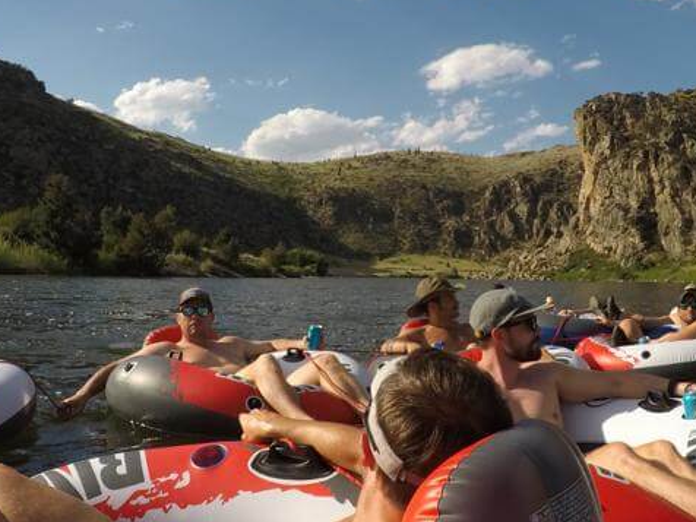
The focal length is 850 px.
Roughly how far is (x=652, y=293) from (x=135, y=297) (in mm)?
24428

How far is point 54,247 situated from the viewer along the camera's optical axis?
44.9 metres

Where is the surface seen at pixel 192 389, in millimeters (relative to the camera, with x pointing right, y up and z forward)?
(-1354, -1136, 7696)

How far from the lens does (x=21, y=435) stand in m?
7.86

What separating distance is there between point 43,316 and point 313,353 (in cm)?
1335

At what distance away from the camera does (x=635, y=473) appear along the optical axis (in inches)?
178

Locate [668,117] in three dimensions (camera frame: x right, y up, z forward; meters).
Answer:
(26.25, 11.69, 67.04)

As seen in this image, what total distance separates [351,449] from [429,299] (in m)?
2.72

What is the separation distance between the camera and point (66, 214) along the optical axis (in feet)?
153

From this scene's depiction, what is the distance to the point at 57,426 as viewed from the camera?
8.35m

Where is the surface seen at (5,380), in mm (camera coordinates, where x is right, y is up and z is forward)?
(-2846, -1001, 7434)

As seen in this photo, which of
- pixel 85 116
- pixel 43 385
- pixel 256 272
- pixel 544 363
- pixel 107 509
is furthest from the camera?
pixel 85 116

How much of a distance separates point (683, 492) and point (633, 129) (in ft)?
231

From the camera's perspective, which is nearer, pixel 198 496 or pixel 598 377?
pixel 198 496

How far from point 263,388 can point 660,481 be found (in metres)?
3.35

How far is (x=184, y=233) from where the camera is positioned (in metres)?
58.6

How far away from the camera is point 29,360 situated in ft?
41.4

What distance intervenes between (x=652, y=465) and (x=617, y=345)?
19.8ft

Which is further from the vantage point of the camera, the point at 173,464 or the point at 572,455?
the point at 173,464

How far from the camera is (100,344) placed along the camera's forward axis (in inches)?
587

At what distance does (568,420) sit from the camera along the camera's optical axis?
5.74 metres

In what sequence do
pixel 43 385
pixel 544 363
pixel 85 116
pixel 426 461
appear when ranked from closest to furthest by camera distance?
1. pixel 426 461
2. pixel 544 363
3. pixel 43 385
4. pixel 85 116

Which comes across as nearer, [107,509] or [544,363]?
[107,509]
